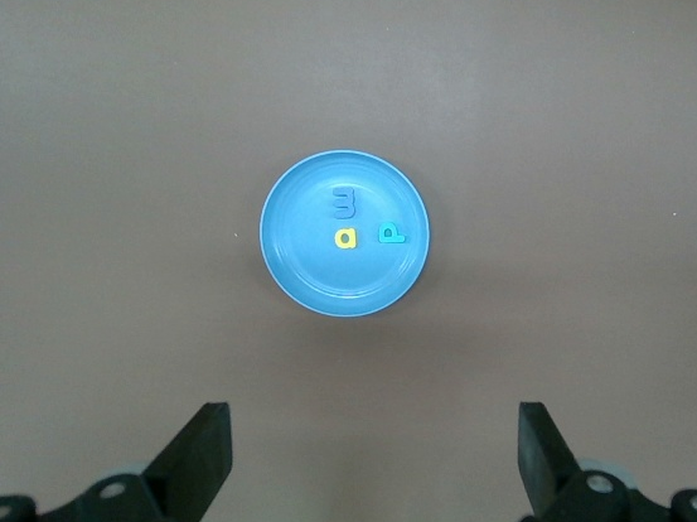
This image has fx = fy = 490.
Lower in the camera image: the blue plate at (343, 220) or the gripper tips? the gripper tips
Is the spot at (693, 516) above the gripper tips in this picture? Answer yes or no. no
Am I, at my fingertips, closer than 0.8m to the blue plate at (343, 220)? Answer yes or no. yes
